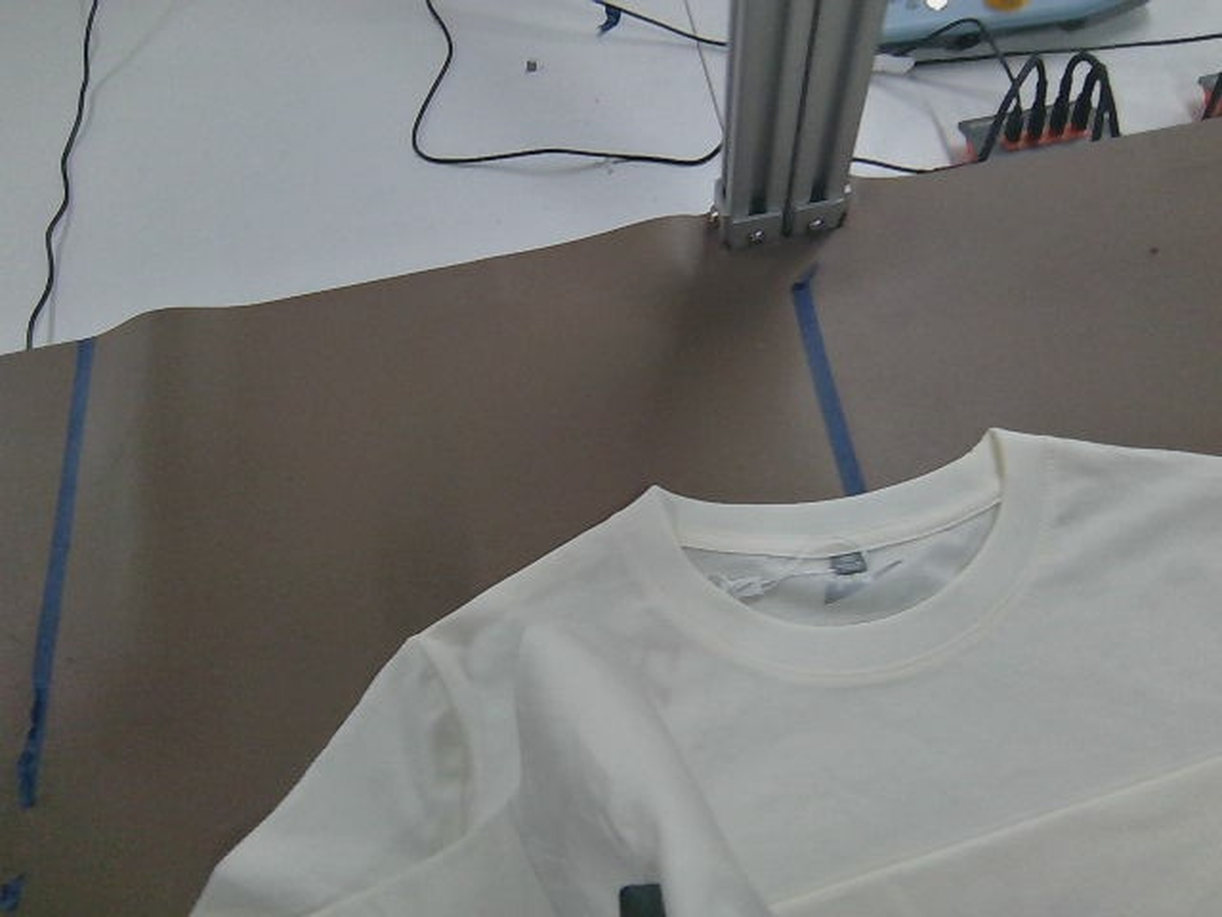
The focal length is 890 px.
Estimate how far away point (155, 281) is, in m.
0.664
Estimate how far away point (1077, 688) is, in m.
0.377
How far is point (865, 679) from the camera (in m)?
0.385
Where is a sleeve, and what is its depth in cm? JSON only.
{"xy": [375, 807], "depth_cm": 38.1}
